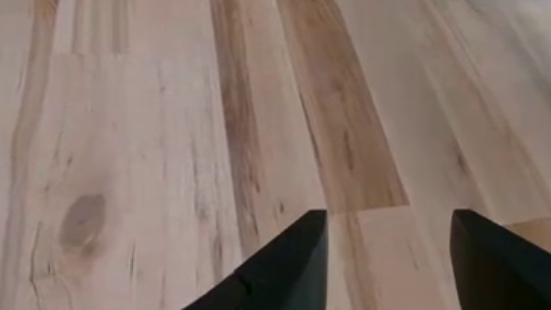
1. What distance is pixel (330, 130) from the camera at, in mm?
277 mm
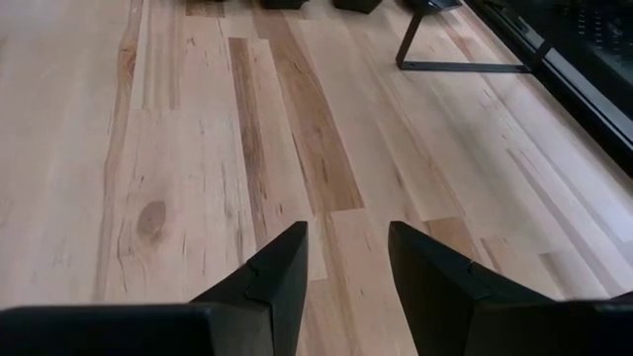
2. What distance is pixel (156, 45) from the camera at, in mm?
322 mm
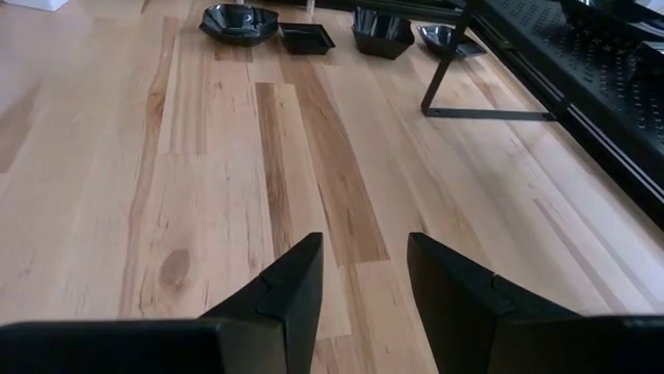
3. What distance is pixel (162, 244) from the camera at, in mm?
233 mm
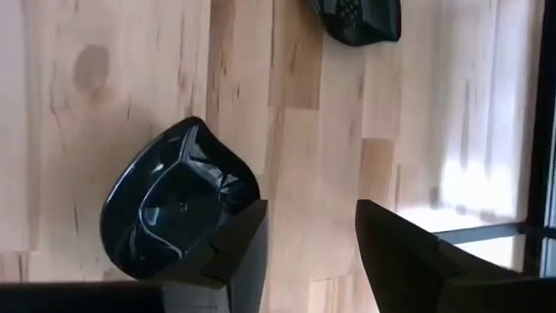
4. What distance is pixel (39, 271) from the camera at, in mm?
177 mm
